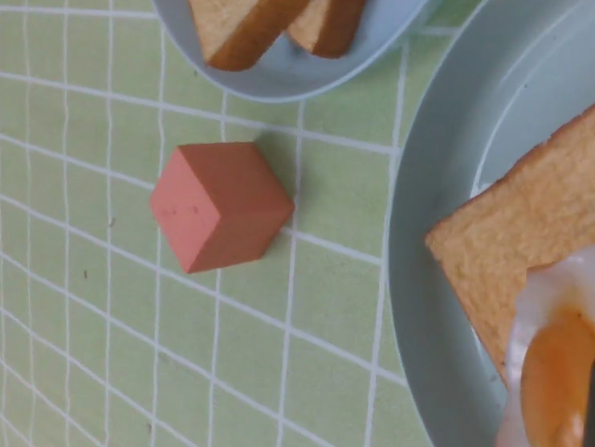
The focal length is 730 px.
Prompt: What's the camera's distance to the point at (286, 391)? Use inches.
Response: 11.8 in.

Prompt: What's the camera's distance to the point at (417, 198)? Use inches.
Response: 8.6 in.

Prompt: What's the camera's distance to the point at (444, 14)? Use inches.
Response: 8.9 in.

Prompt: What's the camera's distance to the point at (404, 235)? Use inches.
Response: 8.7 in.

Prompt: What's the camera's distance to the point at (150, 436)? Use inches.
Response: 15.3 in.

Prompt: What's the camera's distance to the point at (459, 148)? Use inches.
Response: 8.5 in.

